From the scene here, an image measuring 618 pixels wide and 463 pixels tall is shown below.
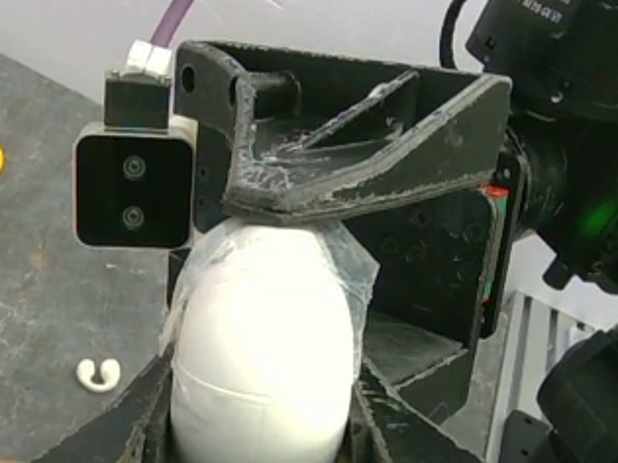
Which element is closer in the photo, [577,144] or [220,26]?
[577,144]

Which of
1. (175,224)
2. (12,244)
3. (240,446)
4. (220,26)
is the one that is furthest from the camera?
(220,26)

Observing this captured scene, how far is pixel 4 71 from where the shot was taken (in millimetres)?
802

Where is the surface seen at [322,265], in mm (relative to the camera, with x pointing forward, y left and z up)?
(124, -2, -6)

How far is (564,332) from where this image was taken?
0.784 meters

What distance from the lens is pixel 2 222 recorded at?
59.5cm

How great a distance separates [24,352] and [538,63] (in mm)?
380

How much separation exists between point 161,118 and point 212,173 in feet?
0.153

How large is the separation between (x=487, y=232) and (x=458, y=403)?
46mm

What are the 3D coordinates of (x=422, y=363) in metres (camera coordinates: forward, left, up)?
(0.185, -0.027, -0.032)

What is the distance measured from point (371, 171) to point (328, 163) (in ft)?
0.034

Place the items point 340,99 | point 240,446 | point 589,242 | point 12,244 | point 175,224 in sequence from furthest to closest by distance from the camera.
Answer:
1. point 12,244
2. point 589,242
3. point 175,224
4. point 340,99
5. point 240,446

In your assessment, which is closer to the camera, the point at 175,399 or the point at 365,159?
the point at 175,399

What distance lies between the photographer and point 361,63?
196 millimetres

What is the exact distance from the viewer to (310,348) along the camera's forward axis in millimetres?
108

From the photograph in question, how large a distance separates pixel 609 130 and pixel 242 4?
561 millimetres

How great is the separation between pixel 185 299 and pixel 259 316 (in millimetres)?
18

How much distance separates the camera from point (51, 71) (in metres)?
0.871

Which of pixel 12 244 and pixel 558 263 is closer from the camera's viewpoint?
pixel 558 263

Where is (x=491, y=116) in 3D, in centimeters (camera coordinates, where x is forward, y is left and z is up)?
(17.6, -4.1, 2.6)

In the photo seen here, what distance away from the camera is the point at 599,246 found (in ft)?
0.952

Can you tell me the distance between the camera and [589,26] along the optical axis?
0.241m

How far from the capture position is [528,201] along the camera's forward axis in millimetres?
270
